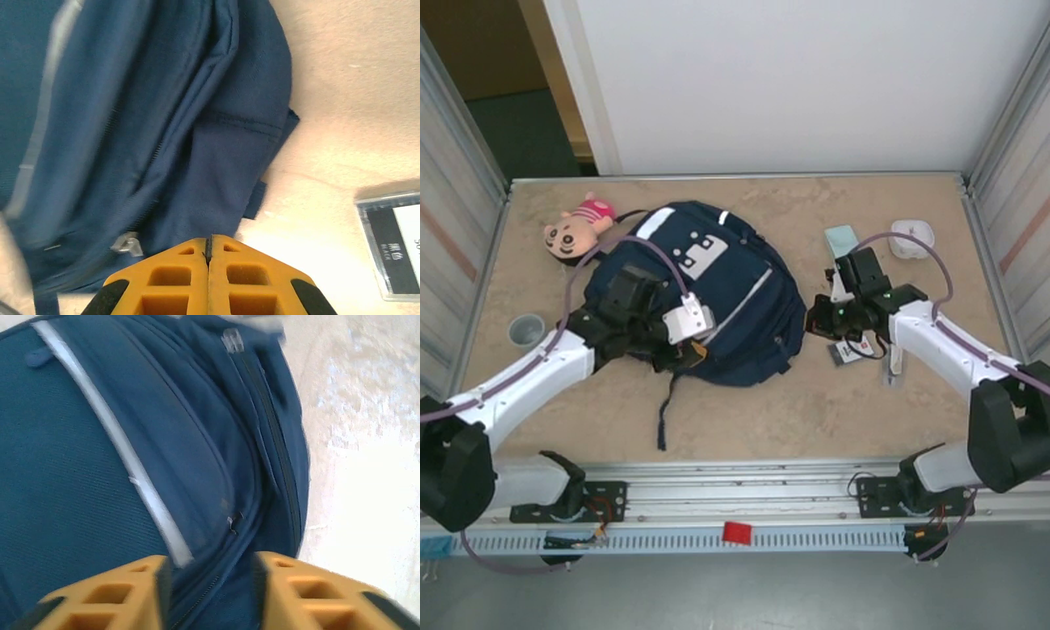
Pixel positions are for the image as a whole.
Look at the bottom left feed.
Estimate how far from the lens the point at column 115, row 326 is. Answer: 202 mm
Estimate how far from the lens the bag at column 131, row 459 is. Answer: 170 mm
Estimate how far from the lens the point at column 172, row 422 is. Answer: 178 mm
